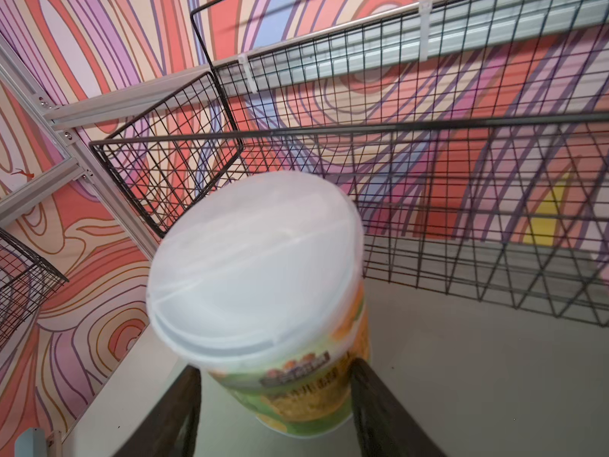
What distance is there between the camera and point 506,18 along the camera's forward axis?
0.578 feet

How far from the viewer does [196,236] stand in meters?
0.09

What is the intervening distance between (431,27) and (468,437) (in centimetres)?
22.0

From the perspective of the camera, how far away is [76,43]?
339 mm

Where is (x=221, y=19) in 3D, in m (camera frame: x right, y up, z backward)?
(-0.091, 0.212, -0.267)

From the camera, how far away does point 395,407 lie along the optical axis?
2.87 inches

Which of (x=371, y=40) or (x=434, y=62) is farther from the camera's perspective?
(x=434, y=62)

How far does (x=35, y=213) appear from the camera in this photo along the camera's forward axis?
43.5 cm

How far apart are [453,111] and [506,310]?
0.618 feet

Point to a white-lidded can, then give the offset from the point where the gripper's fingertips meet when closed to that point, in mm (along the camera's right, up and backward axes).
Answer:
(257,269), offset (-1, 39, 18)

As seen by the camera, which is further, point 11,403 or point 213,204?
point 11,403

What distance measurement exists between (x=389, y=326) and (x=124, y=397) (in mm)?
625

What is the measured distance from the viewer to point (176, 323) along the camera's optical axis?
68 mm

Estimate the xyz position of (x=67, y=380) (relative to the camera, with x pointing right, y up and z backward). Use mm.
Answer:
(-531, -319, -509)

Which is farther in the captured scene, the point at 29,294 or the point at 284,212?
the point at 29,294

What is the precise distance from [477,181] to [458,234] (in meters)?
0.07

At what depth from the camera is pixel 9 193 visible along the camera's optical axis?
0.40 metres

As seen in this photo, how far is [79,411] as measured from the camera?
536mm
